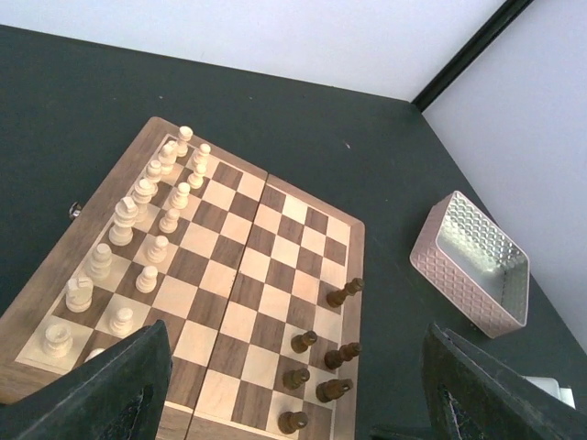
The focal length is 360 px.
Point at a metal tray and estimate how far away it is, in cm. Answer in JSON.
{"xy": [463, 254], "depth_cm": 60.8}
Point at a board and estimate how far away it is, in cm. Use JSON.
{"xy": [260, 251], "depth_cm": 36.6}
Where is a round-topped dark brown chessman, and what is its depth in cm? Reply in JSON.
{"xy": [335, 298], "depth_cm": 36.8}
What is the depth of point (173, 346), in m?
0.278
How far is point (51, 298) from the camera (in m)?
0.256
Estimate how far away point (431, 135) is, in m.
0.799
